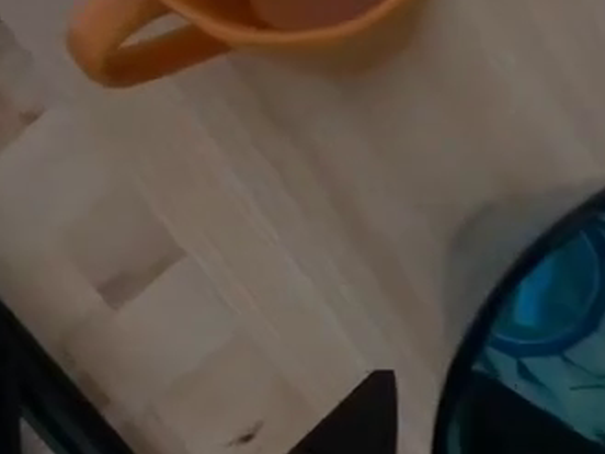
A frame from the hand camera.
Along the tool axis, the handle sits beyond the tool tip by 6.3cm.
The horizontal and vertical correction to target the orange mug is 3.0cm to the left and 7.9cm up.
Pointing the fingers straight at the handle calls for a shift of 7.1cm to the left and 7.3cm up.
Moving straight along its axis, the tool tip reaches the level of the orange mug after 13.8cm.
